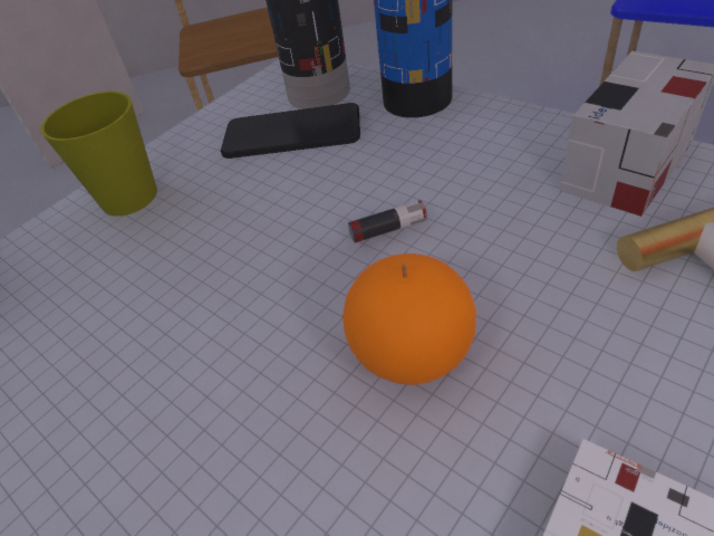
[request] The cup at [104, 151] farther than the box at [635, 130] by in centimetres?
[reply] It's 7 centimetres deeper.
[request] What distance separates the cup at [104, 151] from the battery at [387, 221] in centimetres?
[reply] approx 26 centimetres
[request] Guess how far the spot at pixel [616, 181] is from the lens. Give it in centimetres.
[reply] Somewhere near 44 centimetres.
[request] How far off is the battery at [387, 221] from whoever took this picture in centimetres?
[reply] Looks like 46 centimetres.
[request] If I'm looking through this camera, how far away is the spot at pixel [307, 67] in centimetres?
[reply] The camera is 60 centimetres from the spot at pixel [307, 67].
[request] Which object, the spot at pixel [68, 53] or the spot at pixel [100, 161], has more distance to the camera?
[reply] The spot at pixel [68, 53] is further.
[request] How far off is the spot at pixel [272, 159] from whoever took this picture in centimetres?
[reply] Somewhere near 57 centimetres.
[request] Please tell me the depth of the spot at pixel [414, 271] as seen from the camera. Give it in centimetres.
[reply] Somewhere near 33 centimetres.
